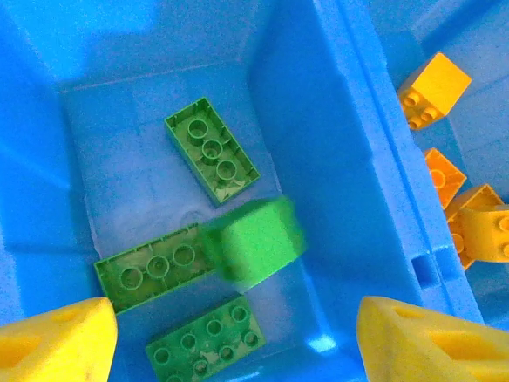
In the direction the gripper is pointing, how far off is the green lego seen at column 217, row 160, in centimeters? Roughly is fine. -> 13 cm
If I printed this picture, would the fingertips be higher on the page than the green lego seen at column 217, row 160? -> No
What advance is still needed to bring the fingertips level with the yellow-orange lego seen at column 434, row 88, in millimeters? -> 176 mm
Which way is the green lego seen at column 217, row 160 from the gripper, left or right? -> Left
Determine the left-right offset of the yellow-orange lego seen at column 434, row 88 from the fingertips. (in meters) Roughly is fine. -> 0.14 m to the right
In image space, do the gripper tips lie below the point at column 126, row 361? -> No
